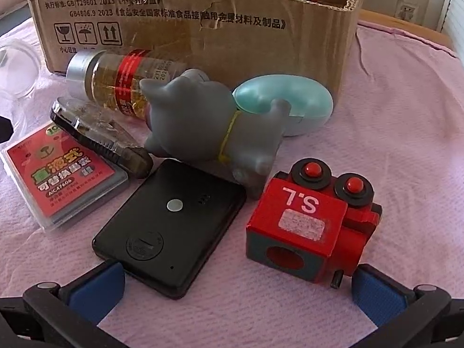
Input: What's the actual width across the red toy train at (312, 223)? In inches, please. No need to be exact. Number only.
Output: 2
